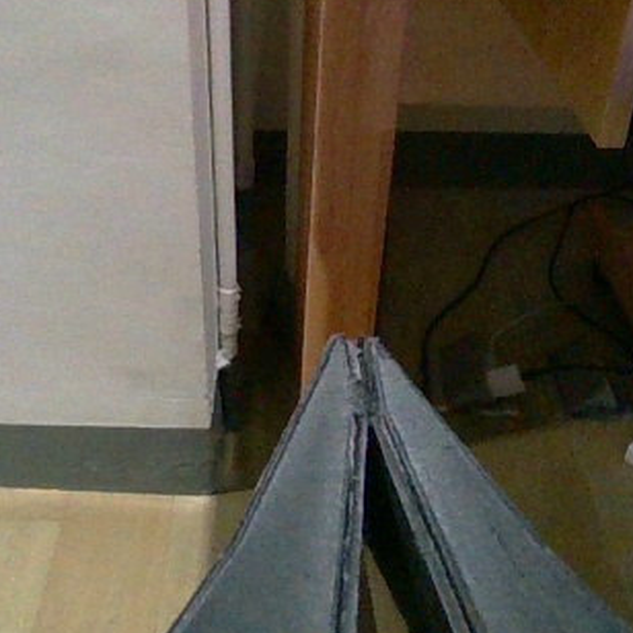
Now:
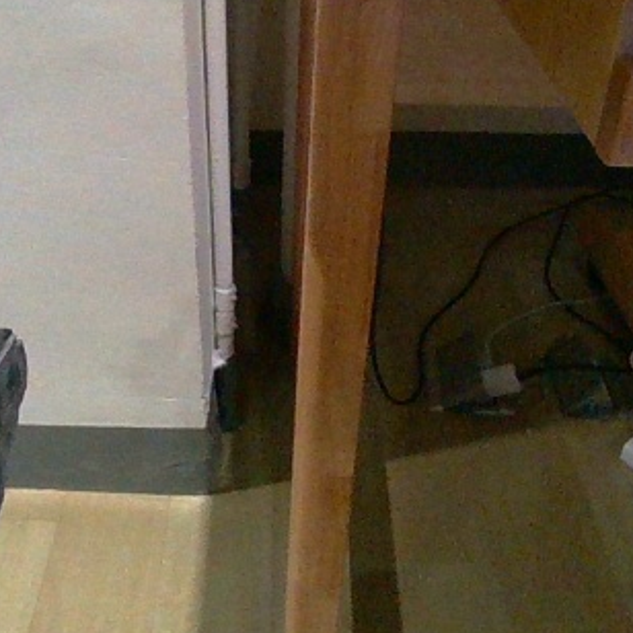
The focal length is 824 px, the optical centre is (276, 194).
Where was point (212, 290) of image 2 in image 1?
[216, 291]
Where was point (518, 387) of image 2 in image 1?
[522, 387]
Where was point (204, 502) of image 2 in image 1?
[208, 502]
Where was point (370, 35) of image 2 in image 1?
[376, 36]
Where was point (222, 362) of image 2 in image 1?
[226, 362]
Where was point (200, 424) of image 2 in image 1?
[204, 424]
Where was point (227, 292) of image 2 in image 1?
[230, 293]
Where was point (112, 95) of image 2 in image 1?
[115, 95]
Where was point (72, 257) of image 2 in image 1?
[76, 258]
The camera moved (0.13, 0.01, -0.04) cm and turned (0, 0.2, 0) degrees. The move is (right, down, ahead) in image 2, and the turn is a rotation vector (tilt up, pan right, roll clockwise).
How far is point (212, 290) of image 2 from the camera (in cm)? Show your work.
In image 1: (216, 291)
Lens distortion: small
With the camera's turn undone = (216, 291) rotated by (0, -0.2, 0) degrees = (213, 291)
Shift in x = 213 - 212 = 1 px, too small to triangulate
Depth by eye ≈ 90.8 cm
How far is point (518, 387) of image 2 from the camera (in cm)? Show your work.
In image 1: (522, 387)
Lens distortion: small
With the camera's turn undone = (522, 387) rotated by (0, -0.2, 0) degrees = (519, 387)
Shift in x = 519 - 518 = 1 px, too small to triangulate
Depth by eye ≈ 113.2 cm
